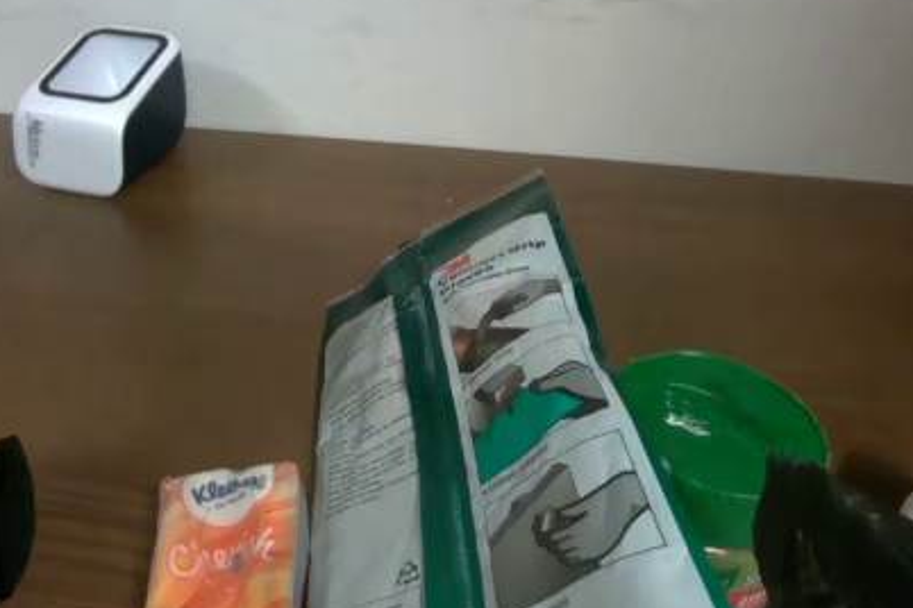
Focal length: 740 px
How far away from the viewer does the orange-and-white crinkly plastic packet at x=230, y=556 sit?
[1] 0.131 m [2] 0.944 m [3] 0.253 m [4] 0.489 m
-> [3]
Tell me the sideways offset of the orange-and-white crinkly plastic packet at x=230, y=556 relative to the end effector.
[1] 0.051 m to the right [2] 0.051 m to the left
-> [2]
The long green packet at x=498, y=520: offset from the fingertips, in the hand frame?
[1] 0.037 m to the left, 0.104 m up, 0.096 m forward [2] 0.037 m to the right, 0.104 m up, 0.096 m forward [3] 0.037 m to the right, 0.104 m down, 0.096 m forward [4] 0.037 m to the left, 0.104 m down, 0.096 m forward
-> [3]
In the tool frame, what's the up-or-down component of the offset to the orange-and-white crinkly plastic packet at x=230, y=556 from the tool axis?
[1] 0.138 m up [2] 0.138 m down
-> [2]
